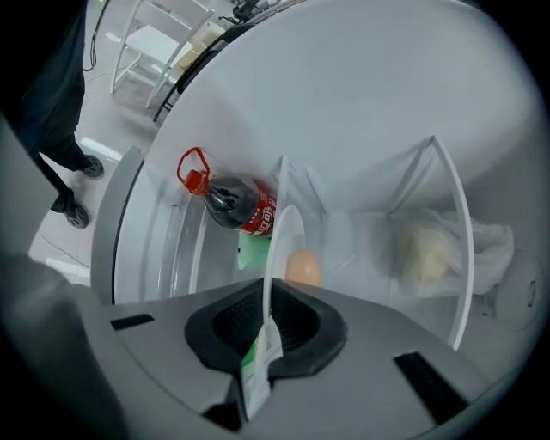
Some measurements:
Measured from the camera, the farther of the point at (189, 173) and the point at (166, 188) is the point at (166, 188).
Measured from the camera, the farther of the point at (220, 173) and the point at (339, 290) is the point at (339, 290).
Measured from the camera, the farther of the point at (353, 235) and the point at (180, 149) is the point at (353, 235).
Relative to the camera, the point at (249, 174) sits at a depth of 9.2 inches.
